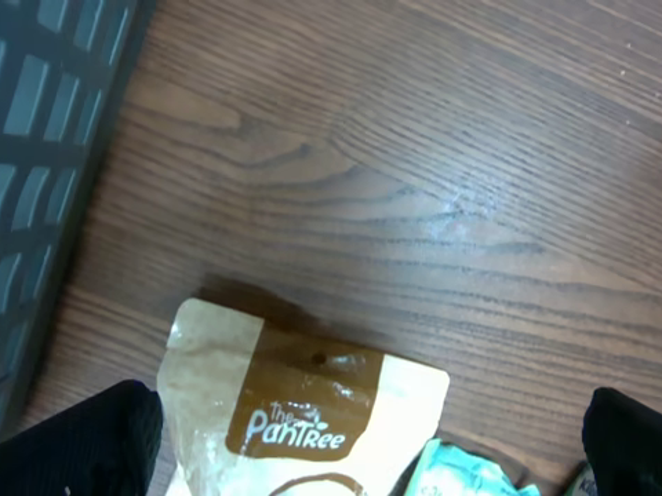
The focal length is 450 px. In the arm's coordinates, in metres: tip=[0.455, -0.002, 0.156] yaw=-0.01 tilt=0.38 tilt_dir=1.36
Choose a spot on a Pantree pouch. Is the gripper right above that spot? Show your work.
Pantree pouch: at (302, 412)
Where the gripper would land: (343, 285)
Gap right in the picture ≈ -0.021 m
Gap up in the picture ≈ -0.060 m
Picture right, in the arm's axes = (cos(yaw), sin(yaw)) = (cos(-0.01), sin(-0.01)) = (1.000, -0.010)
Picture up, in the arm's axes = (-sin(yaw), cos(yaw)) = (0.010, 1.000)
Move = gap right × picture right + gap up × picture up = -0.021 × (1.000, -0.010) + (-0.060) × (0.010, 1.000) = (-0.022, -0.060) m
Target = tip + move = (0.455, -0.002) + (-0.022, -0.060) = (0.433, -0.062) m
Distance to move = √((-0.022)² + (-0.060)²) = 0.064 m
Lined up (within 0.02 m)? 0.064 ≥ 0.02, so no
